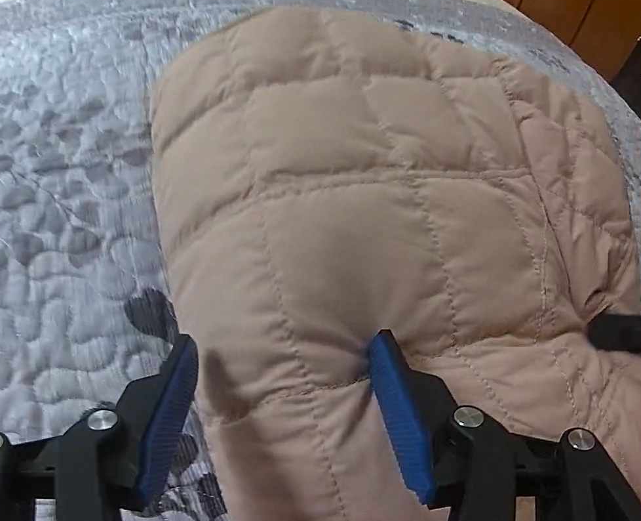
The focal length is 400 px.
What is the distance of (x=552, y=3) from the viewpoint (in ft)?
4.34

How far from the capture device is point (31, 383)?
5.65 inches

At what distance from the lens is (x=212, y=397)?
0.13 meters

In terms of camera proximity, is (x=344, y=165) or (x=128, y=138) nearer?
(x=344, y=165)

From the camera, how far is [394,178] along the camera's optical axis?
0.15 meters

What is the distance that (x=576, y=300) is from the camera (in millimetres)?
164

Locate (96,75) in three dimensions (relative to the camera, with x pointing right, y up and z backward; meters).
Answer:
(-0.183, 0.152, -0.269)

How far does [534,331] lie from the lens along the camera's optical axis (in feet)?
0.48

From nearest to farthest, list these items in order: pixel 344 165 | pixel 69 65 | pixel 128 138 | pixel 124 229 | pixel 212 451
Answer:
pixel 212 451 < pixel 344 165 < pixel 124 229 < pixel 128 138 < pixel 69 65

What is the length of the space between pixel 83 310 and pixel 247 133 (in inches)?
4.53

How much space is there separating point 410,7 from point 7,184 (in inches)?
21.74

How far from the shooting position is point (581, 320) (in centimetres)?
16.2

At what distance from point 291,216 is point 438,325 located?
63mm

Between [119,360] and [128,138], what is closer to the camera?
[119,360]

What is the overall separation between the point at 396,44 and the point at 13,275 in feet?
0.76

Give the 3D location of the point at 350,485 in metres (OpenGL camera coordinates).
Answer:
(0.010, -0.065, -0.104)

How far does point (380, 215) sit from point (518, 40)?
2.069 ft

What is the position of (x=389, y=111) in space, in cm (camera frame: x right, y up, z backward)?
(3.0, 6.2, -16.0)

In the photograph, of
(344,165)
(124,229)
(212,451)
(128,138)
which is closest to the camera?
(212,451)

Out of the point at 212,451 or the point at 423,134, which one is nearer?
the point at 212,451

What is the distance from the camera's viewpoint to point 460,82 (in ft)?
0.58

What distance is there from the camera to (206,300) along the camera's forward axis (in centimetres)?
13.8

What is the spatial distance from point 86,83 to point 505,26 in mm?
664
